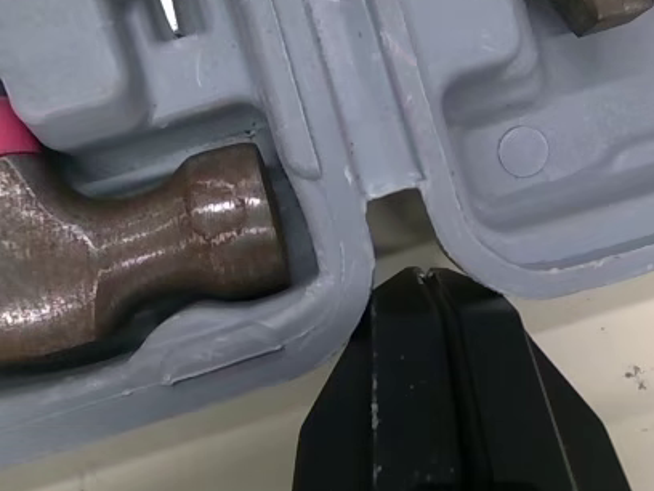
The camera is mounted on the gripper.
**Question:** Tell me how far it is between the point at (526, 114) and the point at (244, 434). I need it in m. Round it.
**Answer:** About 0.06 metres apart.

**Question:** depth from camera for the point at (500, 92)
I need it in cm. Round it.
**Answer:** Depth: 9 centimetres.

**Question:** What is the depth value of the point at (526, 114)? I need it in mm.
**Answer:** Depth: 86 millimetres.

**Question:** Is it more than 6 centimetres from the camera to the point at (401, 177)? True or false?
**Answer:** true

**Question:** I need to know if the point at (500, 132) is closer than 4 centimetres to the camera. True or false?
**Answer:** false

